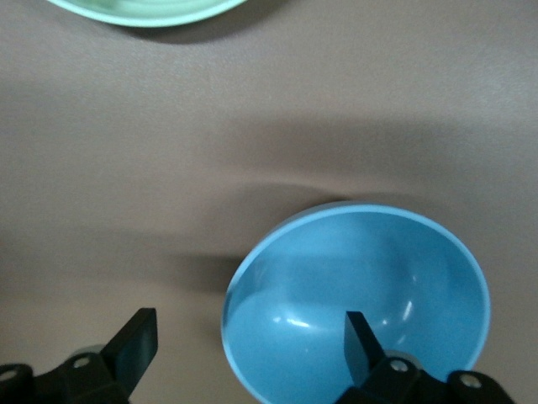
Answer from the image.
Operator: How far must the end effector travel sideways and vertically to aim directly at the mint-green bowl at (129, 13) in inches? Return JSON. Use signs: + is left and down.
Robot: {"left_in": 2.3, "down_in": -6.1}
